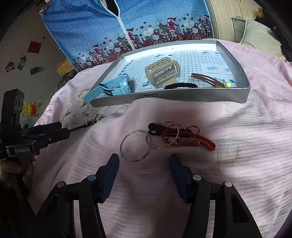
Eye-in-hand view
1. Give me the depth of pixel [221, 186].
Estimated at 6.1 centimetres.
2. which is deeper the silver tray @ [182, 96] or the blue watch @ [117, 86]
It's the blue watch.
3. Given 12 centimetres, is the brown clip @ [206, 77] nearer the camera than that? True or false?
False.
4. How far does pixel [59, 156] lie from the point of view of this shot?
That's 17.6 centimetres.
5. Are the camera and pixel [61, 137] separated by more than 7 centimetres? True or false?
True.
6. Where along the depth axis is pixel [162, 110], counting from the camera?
I'd say 16.0 centimetres.
